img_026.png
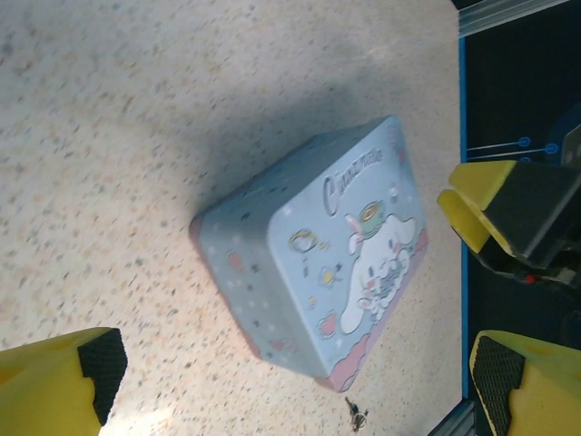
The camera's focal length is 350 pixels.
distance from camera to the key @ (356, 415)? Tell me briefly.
Maybe 36.0 cm.
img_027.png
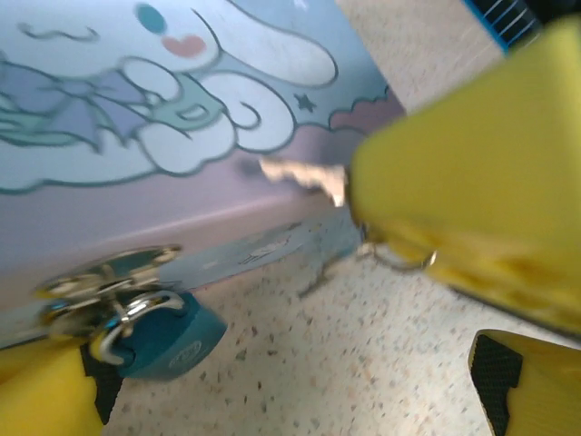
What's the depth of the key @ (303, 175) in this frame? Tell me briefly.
Roughly 6.6 cm from the viewpoint.
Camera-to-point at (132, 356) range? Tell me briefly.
It's about 8.3 cm away.
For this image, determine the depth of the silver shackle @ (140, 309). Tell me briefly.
Around 7.8 cm.
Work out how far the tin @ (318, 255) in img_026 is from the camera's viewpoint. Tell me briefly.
The tin @ (318, 255) in img_026 sits about 20.2 cm away.
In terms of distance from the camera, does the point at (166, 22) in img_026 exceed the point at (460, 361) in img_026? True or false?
false
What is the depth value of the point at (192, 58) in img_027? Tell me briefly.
7.2 cm, roughly.
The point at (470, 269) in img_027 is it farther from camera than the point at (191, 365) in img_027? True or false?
false
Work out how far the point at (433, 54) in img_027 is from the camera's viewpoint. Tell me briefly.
Maybe 33.3 cm.
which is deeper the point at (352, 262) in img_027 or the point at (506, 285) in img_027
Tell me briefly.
The more distant is the point at (352, 262) in img_027.
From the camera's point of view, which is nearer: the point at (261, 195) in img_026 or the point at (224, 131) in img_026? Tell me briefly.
The point at (261, 195) in img_026 is nearer the lens.
